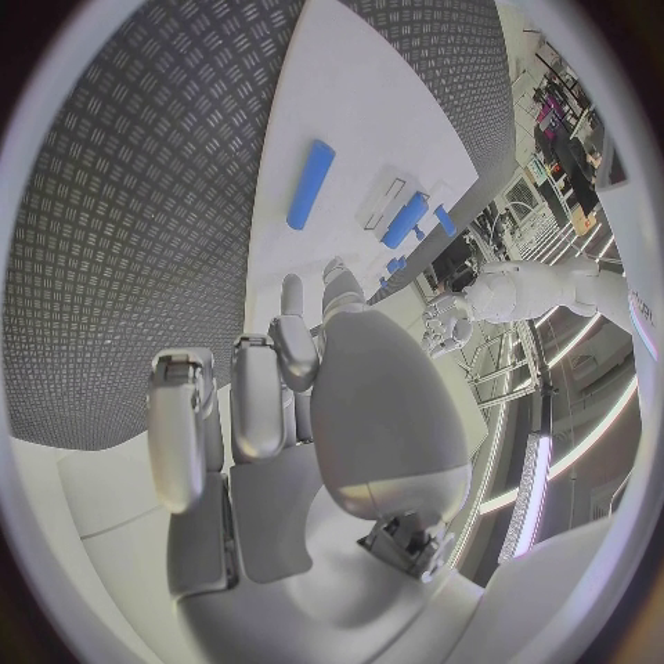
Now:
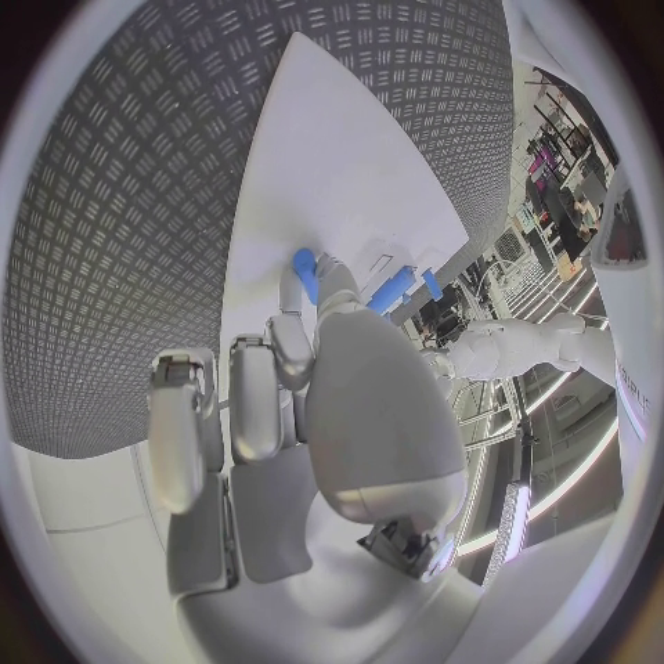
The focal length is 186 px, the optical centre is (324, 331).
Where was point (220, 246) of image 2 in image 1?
[251, 168]
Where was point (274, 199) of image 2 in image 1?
[300, 120]
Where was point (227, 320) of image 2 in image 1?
[255, 251]
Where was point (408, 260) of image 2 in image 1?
[421, 188]
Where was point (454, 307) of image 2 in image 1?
[468, 261]
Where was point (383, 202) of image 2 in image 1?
[394, 127]
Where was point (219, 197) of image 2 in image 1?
[252, 119]
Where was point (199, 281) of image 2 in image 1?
[231, 206]
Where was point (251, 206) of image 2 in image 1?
[280, 126]
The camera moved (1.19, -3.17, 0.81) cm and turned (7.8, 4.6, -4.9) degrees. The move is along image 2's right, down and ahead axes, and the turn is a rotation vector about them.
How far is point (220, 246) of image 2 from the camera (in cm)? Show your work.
Match in image 1: (251, 168)
Lens distortion: too large to triangulate
Depth: about 8.8 cm
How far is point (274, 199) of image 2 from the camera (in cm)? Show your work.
Match in image 1: (300, 120)
Lens distortion: too large to triangulate
Depth: about 8.0 cm
